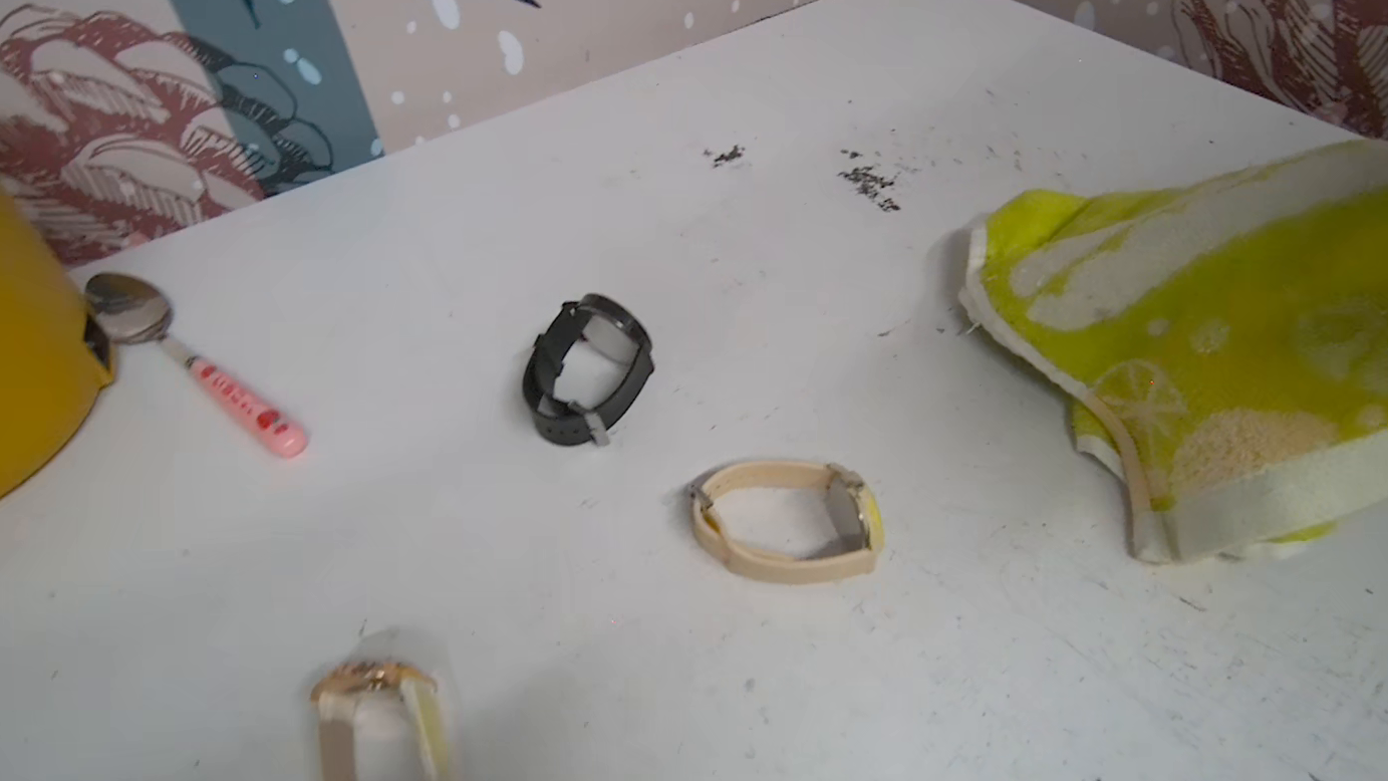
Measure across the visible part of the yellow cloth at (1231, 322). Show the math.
Physical span ≈ 12.5 cm
Opposite edges: (1209, 181), (1268, 554)
Span in the image = √((1268 - 1209)² + (554 - 181)²) = 378 px
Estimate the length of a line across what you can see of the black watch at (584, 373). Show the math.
Physical span ≈ 5.4 cm
Opposite edges: (536, 343), (632, 403)
Span in the image = √((632 - 536)² + (403 - 343)²) = 113 px
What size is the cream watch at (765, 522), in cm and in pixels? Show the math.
Physical span ≈ 6.9 cm
Opposite edges: (691, 522), (881, 522)
Span in the image = 881 - 691 = 190 px
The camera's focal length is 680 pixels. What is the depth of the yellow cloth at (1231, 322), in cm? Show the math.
Distance = focal length × physical span / span in the image = 680 × 12.5 / 378 = 22.5 cm
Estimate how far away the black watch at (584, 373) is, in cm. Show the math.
Distance = focal length × physical span / span in the image = 680 × 5.4 / 113 = 32.5 cm
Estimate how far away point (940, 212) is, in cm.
40.0
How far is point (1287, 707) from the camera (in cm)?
22.9
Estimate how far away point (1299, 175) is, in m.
0.220
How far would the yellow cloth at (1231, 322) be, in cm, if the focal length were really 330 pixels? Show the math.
Distance = focal length × physical span / span in the image = 330 × 12.5 / 378 = 10.9 cm
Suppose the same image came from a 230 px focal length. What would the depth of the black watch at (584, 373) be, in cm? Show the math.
Distance = focal length × physical span / span in the image = 230 × 5.4 / 113 = 11.0 cm
